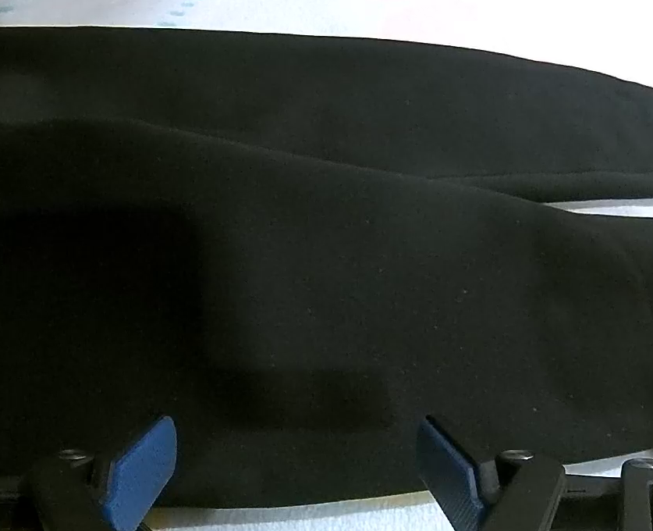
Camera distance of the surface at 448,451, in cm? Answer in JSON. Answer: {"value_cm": 11.2}
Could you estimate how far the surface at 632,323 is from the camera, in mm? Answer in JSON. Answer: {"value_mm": 231}
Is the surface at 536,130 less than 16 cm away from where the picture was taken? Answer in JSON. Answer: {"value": false}
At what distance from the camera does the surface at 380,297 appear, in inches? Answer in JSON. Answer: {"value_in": 8.5}
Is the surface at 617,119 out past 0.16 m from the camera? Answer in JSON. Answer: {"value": true}
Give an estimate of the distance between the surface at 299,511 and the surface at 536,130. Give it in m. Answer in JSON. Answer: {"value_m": 0.253}
